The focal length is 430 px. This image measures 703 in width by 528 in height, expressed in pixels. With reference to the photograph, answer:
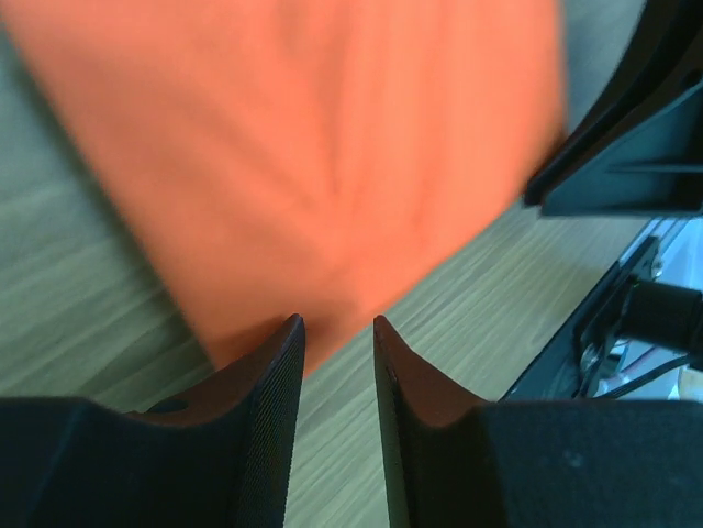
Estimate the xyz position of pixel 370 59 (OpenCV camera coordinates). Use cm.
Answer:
(0.6, -7.6, 15.6)

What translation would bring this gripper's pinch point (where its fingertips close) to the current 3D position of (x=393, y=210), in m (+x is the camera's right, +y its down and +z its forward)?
(0.023, -0.043, 0.028)

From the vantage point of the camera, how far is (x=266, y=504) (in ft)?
0.279

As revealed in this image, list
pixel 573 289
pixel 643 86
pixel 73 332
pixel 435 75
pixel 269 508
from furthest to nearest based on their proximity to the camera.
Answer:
pixel 573 289 > pixel 643 86 > pixel 435 75 > pixel 73 332 > pixel 269 508

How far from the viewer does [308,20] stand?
13.8 cm

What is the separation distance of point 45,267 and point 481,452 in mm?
121

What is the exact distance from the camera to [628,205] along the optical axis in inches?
8.63

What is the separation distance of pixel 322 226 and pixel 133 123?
69 millimetres

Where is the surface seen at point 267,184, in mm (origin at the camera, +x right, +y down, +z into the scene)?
(-28, -27, 139)

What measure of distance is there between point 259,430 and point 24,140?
9.0 centimetres

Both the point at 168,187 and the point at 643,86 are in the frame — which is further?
the point at 643,86

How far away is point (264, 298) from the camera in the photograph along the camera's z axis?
147 millimetres

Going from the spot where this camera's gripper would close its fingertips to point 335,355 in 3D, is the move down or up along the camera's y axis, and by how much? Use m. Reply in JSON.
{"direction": "down", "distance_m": 0.019}

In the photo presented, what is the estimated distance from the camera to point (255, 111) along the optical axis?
0.433ft

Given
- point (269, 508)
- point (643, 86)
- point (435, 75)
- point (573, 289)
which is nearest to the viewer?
point (269, 508)

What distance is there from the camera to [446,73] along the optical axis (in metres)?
0.181

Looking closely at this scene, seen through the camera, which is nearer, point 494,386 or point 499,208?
point 499,208

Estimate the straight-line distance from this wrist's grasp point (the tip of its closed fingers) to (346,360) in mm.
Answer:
50

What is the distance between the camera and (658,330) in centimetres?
39.3

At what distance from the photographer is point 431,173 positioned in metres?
0.186

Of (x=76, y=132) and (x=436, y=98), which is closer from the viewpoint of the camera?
(x=76, y=132)

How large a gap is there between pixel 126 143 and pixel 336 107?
7.1 centimetres

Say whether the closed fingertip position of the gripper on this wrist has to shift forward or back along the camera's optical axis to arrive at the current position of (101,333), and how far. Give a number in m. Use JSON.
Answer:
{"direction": "back", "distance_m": 0.026}

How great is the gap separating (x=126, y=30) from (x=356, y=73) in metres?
0.075

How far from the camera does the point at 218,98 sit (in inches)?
4.86

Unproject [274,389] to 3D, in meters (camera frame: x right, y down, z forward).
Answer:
(-0.017, 0.026, 0.094)

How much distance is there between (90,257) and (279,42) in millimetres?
85
